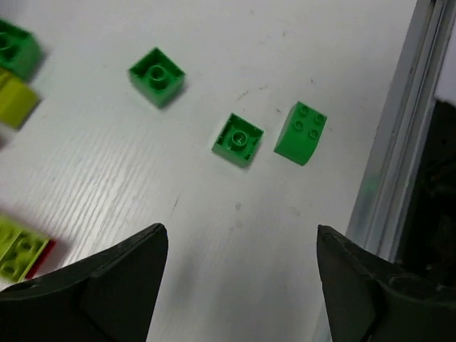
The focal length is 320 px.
Q: In a pixel editor, which arrow, right or left, would you hold to drag a marker placed on the long green lego at pixel (22, 246) over to the green brick at pixel (155, 76)?
1. right
2. left
A: 1.
Q: Which side of the photo, bottom or top, should a crop start from so that the long green lego at pixel (22, 246) disappears before the green brick at pixel (155, 76)?
1. bottom
2. top
A: 1.
Q: If the long green lego at pixel (22, 246) tows the green brick at pixel (155, 76) behind it, which way is the pair heading in the image, right or left?
1. left
2. right
A: 1.
